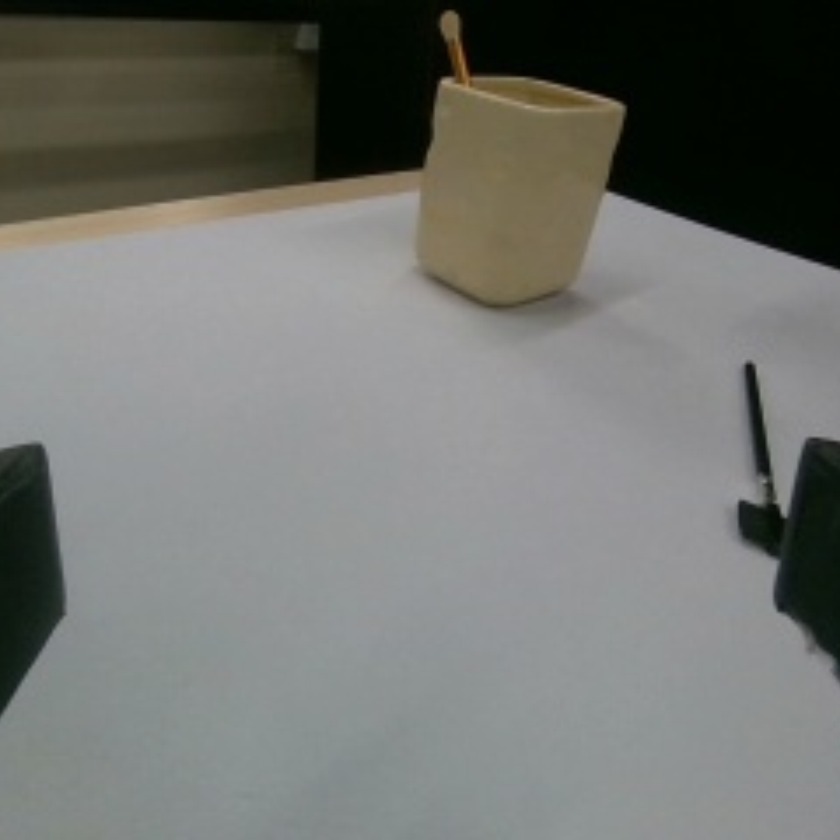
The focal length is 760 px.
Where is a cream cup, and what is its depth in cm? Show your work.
Location: (516, 190)
Endpoints: (425, 170), (595, 212)
Size in the image = √((595 − 425)² + (212 − 170)²) = 175 px
True size ≈ 9.8 cm
Distance = focal length × true size ÷ size in the image = 760 × 9.8 ÷ 175 = 42.6 cm
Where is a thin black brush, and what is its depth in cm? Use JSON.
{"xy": [757, 421], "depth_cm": 34.7}
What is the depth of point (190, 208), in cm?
56.3
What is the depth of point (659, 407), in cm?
35.8
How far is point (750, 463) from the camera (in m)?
0.326
